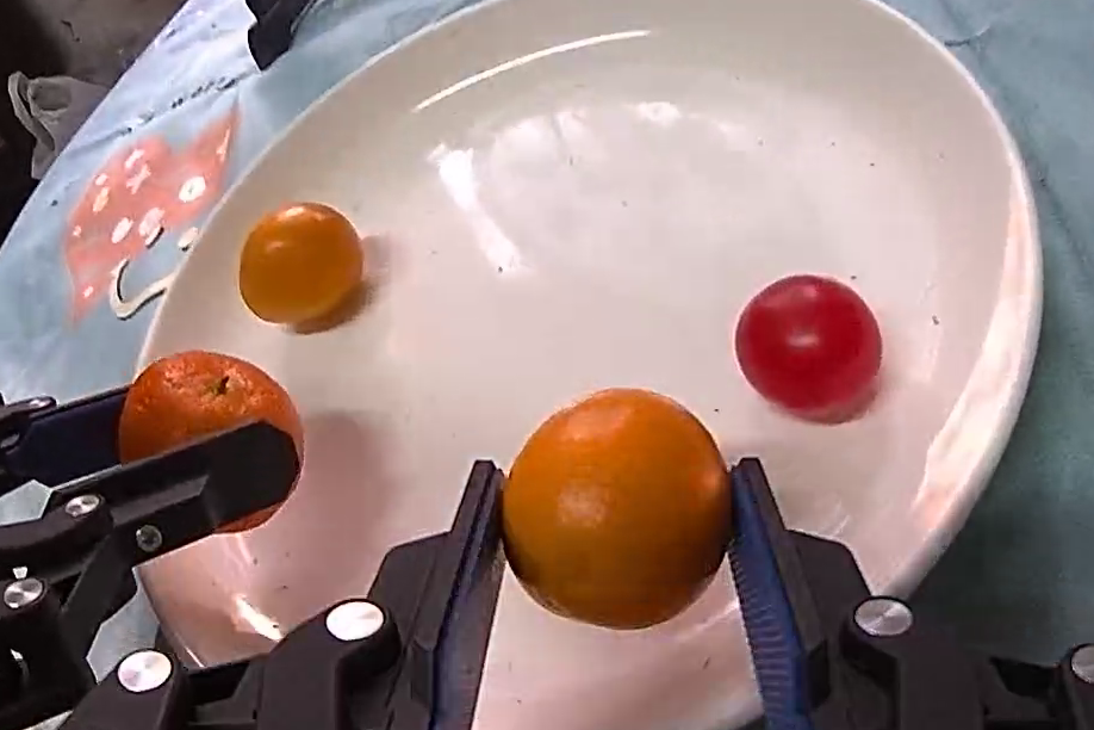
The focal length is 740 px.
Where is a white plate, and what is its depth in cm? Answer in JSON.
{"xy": [633, 91], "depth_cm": 23.9}
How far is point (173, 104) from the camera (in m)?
0.427
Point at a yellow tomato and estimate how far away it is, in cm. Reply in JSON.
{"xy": [302, 264], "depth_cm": 20.5}
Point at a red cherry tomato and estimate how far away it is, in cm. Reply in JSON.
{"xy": [808, 344], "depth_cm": 14.0}
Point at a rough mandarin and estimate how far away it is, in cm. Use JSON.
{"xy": [204, 407], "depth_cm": 14.5}
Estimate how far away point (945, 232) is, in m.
0.159
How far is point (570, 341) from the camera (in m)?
0.192
